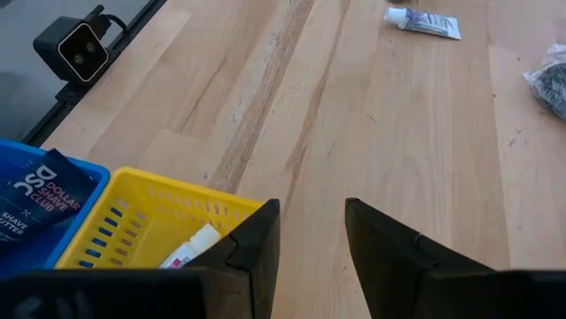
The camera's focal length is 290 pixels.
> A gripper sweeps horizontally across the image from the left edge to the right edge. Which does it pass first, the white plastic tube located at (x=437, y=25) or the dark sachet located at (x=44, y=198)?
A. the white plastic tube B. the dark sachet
B
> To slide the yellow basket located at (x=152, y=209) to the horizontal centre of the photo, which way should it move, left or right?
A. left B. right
B
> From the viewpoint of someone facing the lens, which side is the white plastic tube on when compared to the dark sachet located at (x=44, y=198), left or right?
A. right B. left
B
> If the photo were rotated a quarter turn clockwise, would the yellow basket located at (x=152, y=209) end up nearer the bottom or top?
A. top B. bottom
A
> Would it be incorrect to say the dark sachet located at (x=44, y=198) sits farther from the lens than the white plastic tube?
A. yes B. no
A
